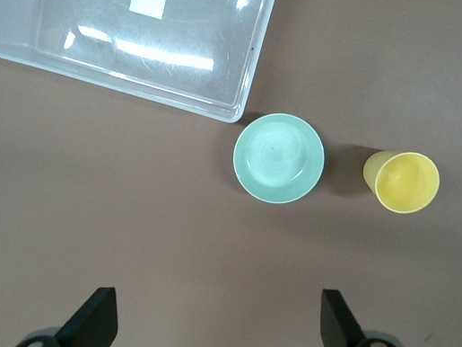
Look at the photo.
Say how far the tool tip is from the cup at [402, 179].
Looks like 15.8 inches.

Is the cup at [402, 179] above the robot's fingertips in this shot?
Yes.

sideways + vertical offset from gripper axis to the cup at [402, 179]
Move 9.3 inches right and 1.3 inches up.

